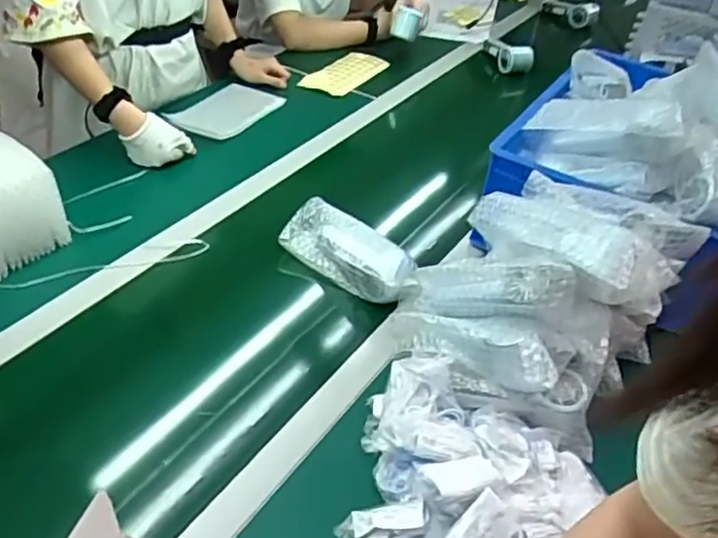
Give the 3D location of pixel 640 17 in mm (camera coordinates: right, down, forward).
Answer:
(615, -550, 1445)

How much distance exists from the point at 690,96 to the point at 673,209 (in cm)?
17.5

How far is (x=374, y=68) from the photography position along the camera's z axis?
1417mm

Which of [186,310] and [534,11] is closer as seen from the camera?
[186,310]

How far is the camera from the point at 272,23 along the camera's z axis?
1.442m

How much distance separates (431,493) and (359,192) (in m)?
0.836

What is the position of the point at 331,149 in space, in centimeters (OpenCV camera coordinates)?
(-4.9, -21.2, 113.5)

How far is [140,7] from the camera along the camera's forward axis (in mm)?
1013

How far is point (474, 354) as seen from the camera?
0.685m

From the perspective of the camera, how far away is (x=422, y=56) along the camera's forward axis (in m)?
1.394

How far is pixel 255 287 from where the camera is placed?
1.031 m

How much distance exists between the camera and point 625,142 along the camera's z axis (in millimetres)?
821

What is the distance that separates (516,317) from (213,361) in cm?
57.9

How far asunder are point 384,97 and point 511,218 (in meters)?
0.653

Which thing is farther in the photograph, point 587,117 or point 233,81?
point 233,81

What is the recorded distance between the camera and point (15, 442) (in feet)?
2.852

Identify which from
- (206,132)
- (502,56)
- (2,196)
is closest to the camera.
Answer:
(2,196)

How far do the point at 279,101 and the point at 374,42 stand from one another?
13.24 inches

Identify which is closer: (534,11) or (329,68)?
(329,68)

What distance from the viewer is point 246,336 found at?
1120mm

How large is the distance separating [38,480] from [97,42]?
67.5 centimetres

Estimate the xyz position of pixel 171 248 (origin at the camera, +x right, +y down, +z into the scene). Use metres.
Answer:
(-0.265, -0.029, 0.895)

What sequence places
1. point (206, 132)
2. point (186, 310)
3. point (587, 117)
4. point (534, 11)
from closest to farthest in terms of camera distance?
point (587, 117), point (186, 310), point (206, 132), point (534, 11)
